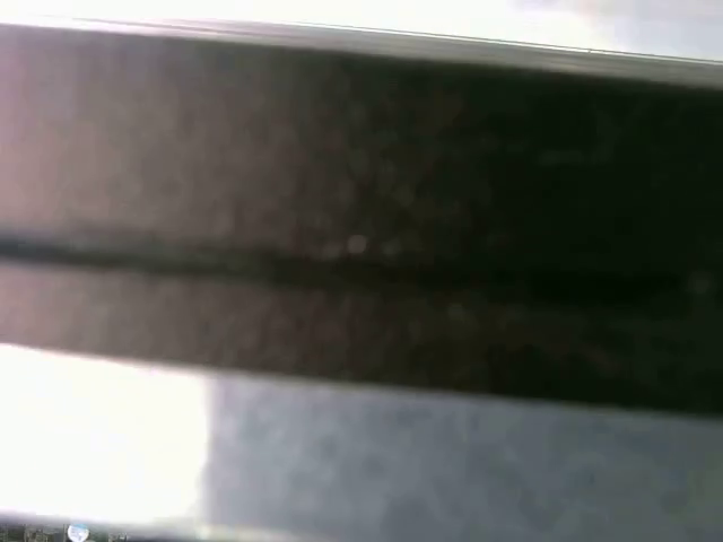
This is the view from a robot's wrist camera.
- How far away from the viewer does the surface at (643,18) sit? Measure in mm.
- ~182mm
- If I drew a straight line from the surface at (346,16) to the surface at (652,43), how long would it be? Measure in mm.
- ~126mm
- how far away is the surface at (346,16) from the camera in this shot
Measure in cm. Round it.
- ~19cm
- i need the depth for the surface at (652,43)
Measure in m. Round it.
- ~0.18m
